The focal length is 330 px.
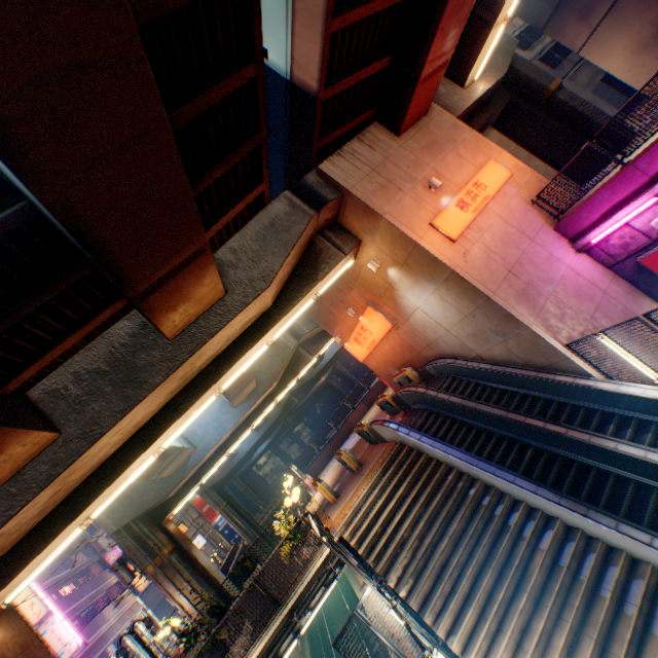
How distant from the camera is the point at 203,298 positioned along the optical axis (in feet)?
30.3

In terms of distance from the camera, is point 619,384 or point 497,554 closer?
point 497,554

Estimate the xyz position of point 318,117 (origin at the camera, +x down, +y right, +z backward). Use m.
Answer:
(-6.70, -0.34, -10.44)

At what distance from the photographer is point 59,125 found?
390cm

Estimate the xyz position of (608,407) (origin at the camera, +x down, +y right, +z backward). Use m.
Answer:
(2.39, 8.50, -10.02)

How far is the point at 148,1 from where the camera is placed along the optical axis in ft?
16.0

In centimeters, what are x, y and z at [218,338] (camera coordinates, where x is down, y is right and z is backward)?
(29, -329, -978)

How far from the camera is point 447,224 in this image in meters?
11.5

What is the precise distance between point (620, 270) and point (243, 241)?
518 inches

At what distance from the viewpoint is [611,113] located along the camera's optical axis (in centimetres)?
2677

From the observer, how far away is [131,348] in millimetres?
9008

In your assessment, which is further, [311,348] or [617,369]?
[311,348]

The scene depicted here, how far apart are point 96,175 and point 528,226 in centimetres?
1312

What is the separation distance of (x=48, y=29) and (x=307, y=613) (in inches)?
637

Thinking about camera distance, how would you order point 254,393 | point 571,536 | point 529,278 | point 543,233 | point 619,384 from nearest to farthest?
point 571,536 → point 619,384 → point 529,278 → point 543,233 → point 254,393

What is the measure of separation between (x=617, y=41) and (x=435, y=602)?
3348 cm

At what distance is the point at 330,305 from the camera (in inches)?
762

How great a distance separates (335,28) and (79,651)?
42.6 metres

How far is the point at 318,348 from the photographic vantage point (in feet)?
85.3

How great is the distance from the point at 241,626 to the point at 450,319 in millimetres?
13422

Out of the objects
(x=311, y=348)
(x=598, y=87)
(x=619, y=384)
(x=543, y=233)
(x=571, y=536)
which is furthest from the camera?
(x=598, y=87)

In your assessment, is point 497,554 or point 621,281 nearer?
point 497,554

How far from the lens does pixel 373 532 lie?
1087cm
